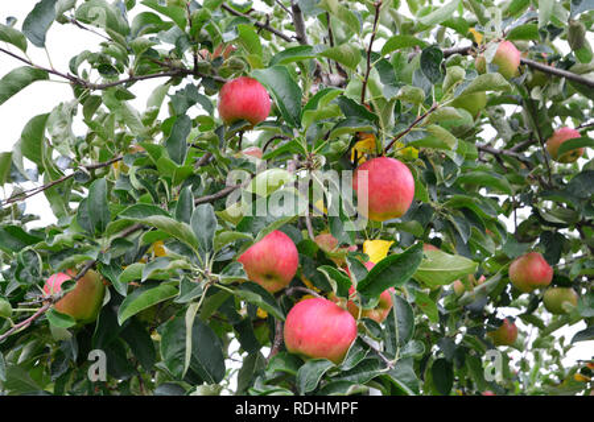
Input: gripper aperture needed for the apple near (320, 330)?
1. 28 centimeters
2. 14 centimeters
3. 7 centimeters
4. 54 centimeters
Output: 3. 7 centimeters
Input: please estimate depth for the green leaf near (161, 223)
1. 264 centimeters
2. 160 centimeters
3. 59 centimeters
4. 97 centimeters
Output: 4. 97 centimeters
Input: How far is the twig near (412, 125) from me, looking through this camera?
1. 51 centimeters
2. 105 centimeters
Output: 2. 105 centimeters
